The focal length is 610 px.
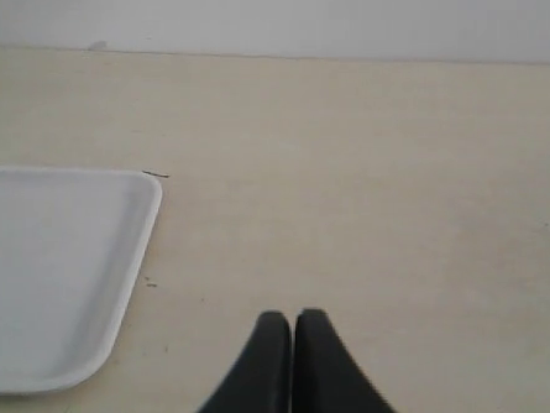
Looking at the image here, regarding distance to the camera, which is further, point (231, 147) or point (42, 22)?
point (42, 22)

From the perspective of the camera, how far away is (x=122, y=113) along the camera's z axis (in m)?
0.56

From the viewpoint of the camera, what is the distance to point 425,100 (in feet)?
1.93

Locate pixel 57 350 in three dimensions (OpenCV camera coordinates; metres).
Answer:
(-0.118, 0.078, 0.340)

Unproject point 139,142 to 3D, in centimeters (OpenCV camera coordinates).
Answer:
(-11.5, -5.4, 52.0)

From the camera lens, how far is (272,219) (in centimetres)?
43.4

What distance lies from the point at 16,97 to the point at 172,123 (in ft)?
0.52

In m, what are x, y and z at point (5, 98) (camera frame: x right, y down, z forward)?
(-0.252, -0.102, 0.583)

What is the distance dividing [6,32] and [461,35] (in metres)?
0.49

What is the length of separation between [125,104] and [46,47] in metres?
0.17

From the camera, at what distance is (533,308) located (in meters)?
0.36

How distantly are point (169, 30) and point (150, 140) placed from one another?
188 millimetres

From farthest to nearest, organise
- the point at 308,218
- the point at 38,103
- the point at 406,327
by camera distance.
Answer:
the point at 38,103 > the point at 308,218 > the point at 406,327

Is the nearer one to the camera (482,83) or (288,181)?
(288,181)

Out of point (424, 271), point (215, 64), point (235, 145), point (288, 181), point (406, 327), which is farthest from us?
point (215, 64)

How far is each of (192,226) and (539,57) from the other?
1.461 ft

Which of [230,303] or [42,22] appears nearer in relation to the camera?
[230,303]

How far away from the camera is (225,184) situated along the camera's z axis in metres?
0.47

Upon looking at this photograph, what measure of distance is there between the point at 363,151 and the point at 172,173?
0.16 metres

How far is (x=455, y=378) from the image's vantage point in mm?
324

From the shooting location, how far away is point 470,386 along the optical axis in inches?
12.59

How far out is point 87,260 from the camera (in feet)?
1.31

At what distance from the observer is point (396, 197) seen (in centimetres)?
45.6
